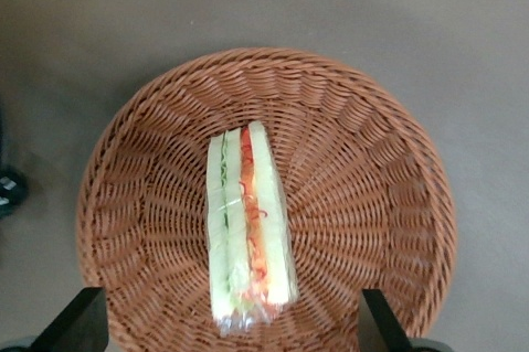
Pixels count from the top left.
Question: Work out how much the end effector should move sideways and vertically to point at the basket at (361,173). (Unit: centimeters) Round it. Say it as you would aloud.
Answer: right: nine centimetres / up: one centimetre

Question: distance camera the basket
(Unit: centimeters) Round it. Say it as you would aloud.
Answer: thirty-six centimetres

